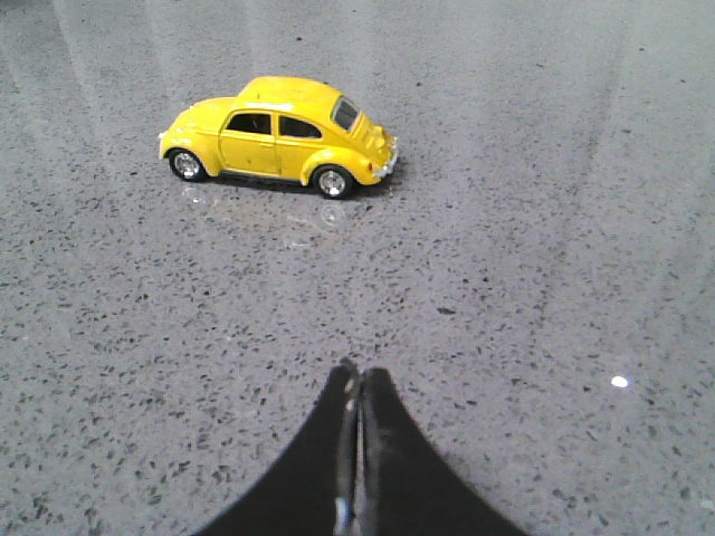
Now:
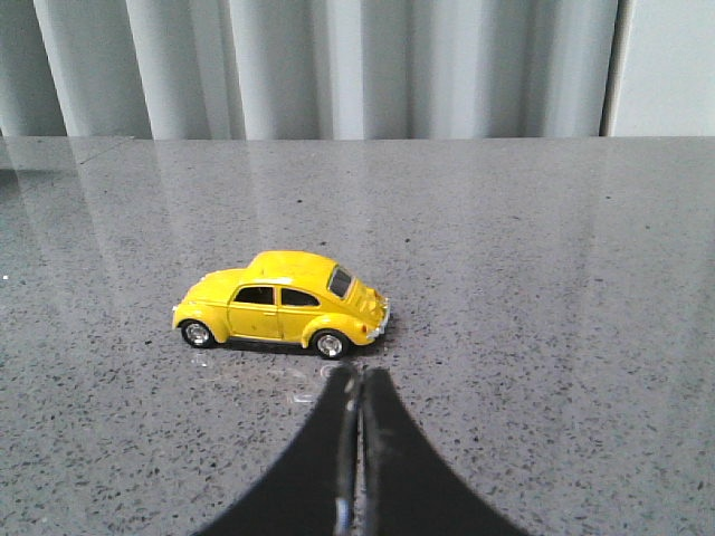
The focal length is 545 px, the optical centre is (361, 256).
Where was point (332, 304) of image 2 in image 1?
[336, 136]
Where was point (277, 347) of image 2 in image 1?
[275, 184]
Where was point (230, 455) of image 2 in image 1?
[224, 284]
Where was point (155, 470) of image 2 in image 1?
[144, 296]
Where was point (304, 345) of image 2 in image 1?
[304, 182]
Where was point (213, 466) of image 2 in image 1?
[207, 294]
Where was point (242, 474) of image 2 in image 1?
[238, 302]
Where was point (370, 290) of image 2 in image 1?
[377, 128]
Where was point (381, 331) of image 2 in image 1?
[389, 170]
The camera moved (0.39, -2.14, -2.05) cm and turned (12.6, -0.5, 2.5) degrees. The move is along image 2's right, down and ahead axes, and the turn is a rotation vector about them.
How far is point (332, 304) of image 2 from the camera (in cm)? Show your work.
Same point in image 1: (336, 136)
Lens distortion: small
Without the rotation = (336, 136) rotated by (-12.6, 0.5, -2.5) degrees = (339, 259)
Parallax in y = 259 − 304 = -45 px
Pixels from centre = 259 − 256 = 3 px
Depth = (focal length × move down − pixels from centre × move ahead) / parallax = (545 × (-2.14) − 3 × (-2.05)) / (-45) = (-1166.3 − (-6.15)) / (-45) = -1160.15 / (-45) = 25.8 cm
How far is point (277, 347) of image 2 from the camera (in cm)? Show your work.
Same point in image 1: (275, 184)
Lens distortion: small
Without the rotation = (275, 184) rotated by (-12.6, 0.5, -2.5) degrees = (280, 308)
Parallax in y = 308 − 347 = -39 px
Pixels from centre = 308 − 256 = 52 px
Depth = (focal length × move down − pixels from centre × move ahead) / parallax = (545 × (-2.14) − 52 × (-2.05)) / (-39) = (-1166.3 − (-106.6)) / (-39) = -1059.7 / (-39) = 27.2 cm
